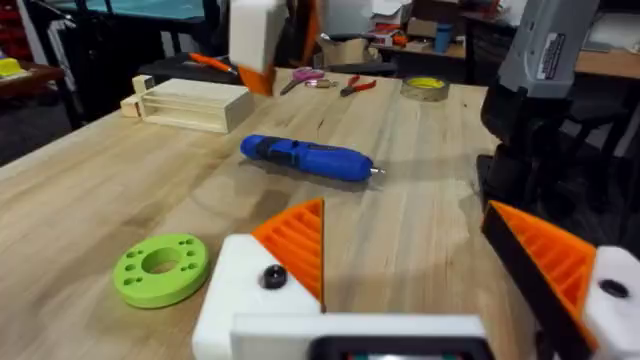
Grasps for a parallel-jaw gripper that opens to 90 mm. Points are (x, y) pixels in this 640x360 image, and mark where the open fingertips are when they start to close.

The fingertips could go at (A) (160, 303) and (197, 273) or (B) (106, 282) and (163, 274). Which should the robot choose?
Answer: B

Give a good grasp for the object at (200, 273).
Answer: [[156, 271], [229, 264]]

